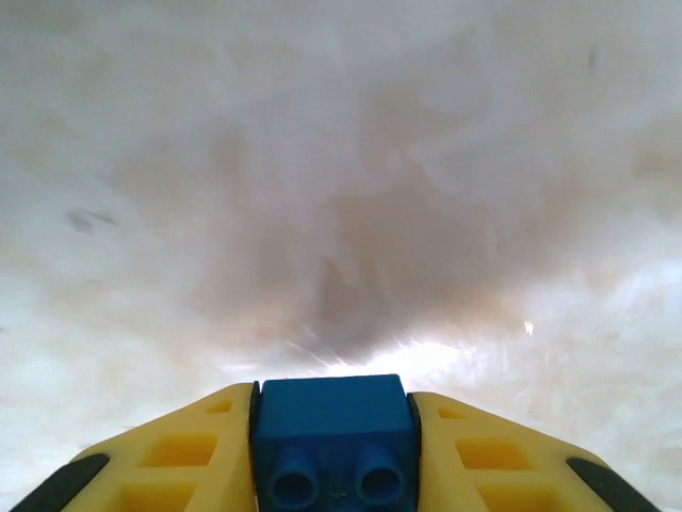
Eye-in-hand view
Distance to the point at <237, 251> exceeds distance to the blue lego near <333, 421> by how much?
=> 5.0 cm
What depth does the camera see the point at <169, 396> at?
=> 13.6 cm
How far is the point at <304, 243> from me, looking through this camera?
=> 12.5 cm
At what distance from the camera does the point at <581, 310> appear?
=> 12.9 cm
Looking at this photo, what's the depth of the point at <260, 331>?
=> 13.1 cm
